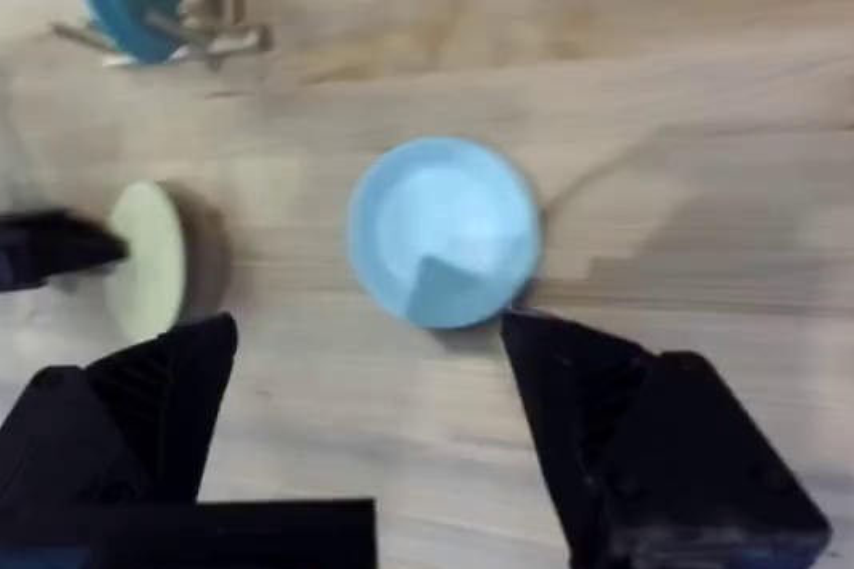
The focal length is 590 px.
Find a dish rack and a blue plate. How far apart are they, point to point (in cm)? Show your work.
Dish rack: pixel (187, 24), depth ≈ 36.7 cm
Blue plate: pixel (443, 229), depth ≈ 34.8 cm
Difference across the image ≈ 20.5 cm
Depth difference = 36.7 − 34.8 = 1.9 cm
Total distance = √(difference across the image² + depth difference²) = √(20.5² + 1.9²) = 20.6 cm
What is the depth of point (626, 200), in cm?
31.6
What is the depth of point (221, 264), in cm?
41.6
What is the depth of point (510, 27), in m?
0.330
